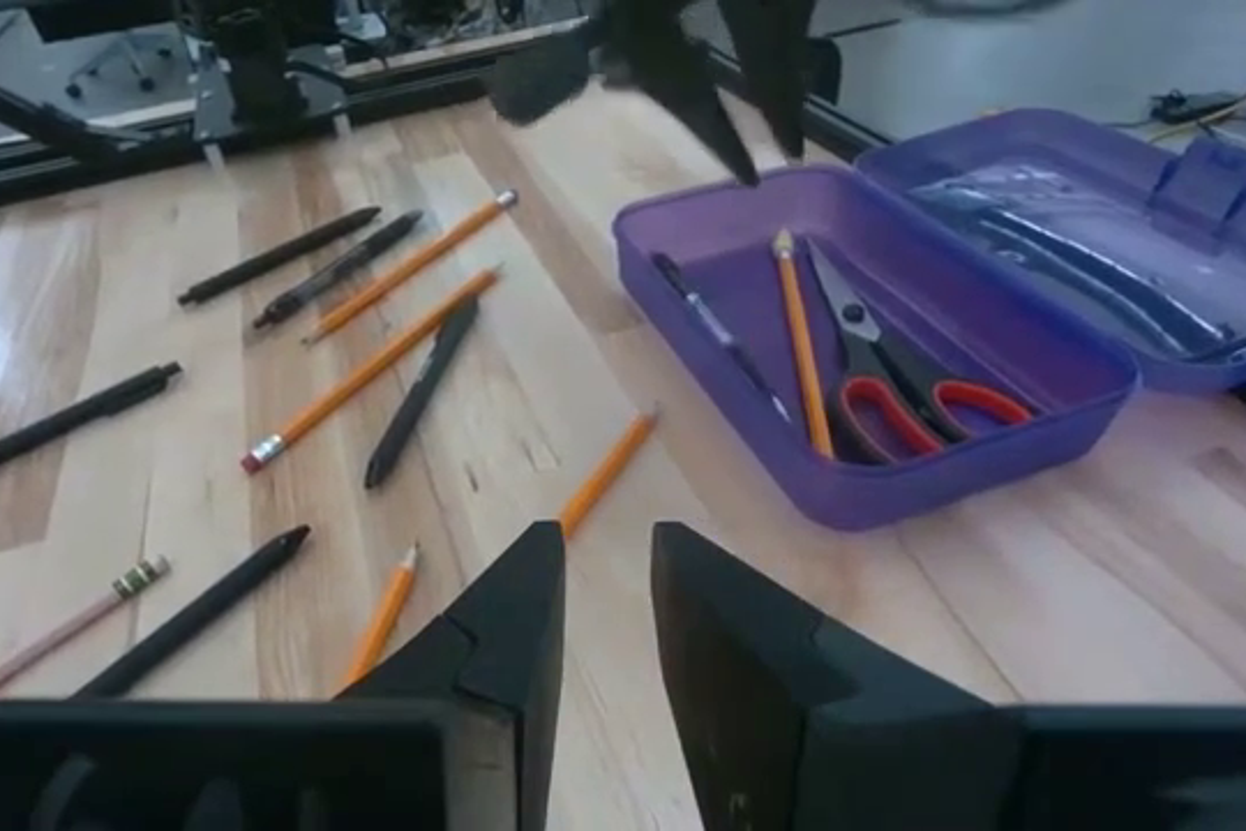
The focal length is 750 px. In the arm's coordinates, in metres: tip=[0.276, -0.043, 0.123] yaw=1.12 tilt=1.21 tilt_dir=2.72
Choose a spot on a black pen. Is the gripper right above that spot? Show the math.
Black pen: at (146, 384)
Going straight down, the gripper lands: below the image
Error right in the image ≈ -0.221 m
Error up in the image ≈ 0.230 m
Image right, in the arm's axes = (cos(yaw), sin(yaw)) = (cos(1.12), sin(1.12)) = (0.436, 0.900)
Image up, in the arm's axes = (-sin(yaw), cos(yaw)) = (-0.900, 0.436)
Move = error right * image right + error up * image up = -0.221 * (0.436, 0.900) + 0.230 * (-0.900, 0.436) = (-0.303, -0.099) m
Target = tip + move = (0.276, -0.043) + (-0.303, -0.099) = (-0.027, -0.142) m
Length of the move = sqrt((-0.303)^2 + (-0.099)^2) = 0.319 m
Lined up (within 0.02 m)? 0.319 >= 0.02, so no
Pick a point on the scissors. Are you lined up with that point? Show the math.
Scissors: at (894, 379)
Going straight down, the gripper lands: below the image
Error right in the image ≈ 0.135 m
Error up in the image ≈ 0.187 m
Image right, in the arm's axes = (cos(yaw), sin(yaw)) = (cos(1.12), sin(1.12)) = (0.436, 0.900)
Image up, in the arm's axes = (-sin(yaw), cos(yaw)) = (-0.900, 0.436)
Move = error right * image right + error up * image up = 0.135 * (0.436, 0.900) + 0.187 * (-0.900, 0.436) = (-0.109, 0.203) m
Target = tip + move = (0.276, -0.043) + (-0.109, 0.203) = (0.167, 0.160) m
Length of the move = sqrt((-0.109)^2 + 0.203^2) = 0.230 m
Lined up (within 0.02 m)? 0.230 >= 0.02, so no
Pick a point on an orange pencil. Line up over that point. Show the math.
Orange pencil: at (582, 504)
Going straight down, the gripper lands: below the image
Error right in the image ≈ -0.003 m
Error up in the image ≈ 0.132 m
Image right, in the arm's axes = (cos(yaw), sin(yaw)) = (cos(1.12), sin(1.12)) = (0.436, 0.900)
Image up, in the arm's axes = (-sin(yaw), cos(yaw)) = (-0.900, 0.436)
Move = error right * image right + error up * image up = -0.003 * (0.436, 0.900) + 0.132 * (-0.900, 0.436) = (-0.120, 0.055) m
Target = tip + move = (0.276, -0.043) + (-0.120, 0.055) = (0.156, 0.012) m
Length of the move = sqrt((-0.120)^2 + 0.055^2) = 0.132 m
Lined up before the move (within 0.02 m)? 0.132 >= 0.02, so no
